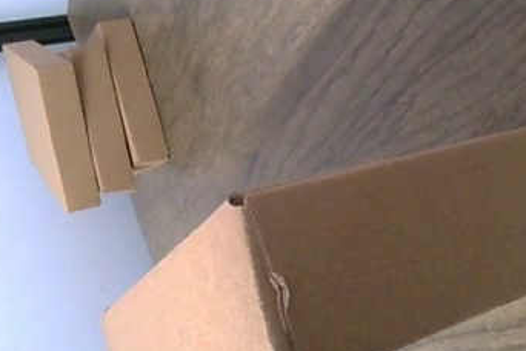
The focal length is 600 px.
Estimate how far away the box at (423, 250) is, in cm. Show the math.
Real size ≈ 3.0 cm
Edge pixels: (402, 159), (441, 328)
Size in the image = sqrt((441 - 402)^2 + (328 - 159)^2) = 173 px
Distance from the camera = focal length * real size / size in the image = 600 * 3.0 / 173 = 10.4 cm
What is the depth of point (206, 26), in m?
0.412
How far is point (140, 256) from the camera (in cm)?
78.7
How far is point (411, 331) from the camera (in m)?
0.099
